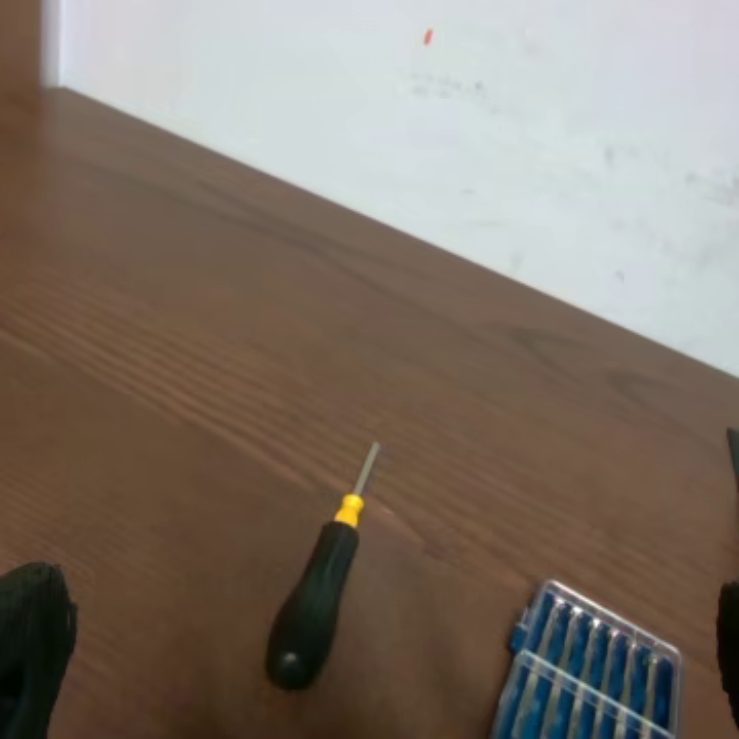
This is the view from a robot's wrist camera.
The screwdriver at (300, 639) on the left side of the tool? yes
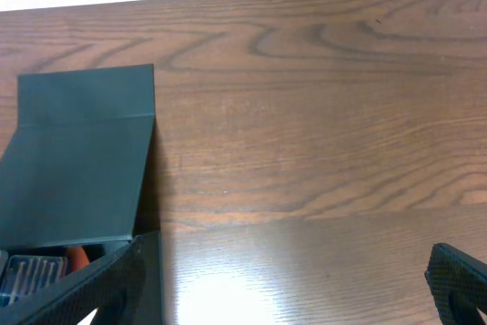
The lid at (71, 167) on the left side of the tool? yes
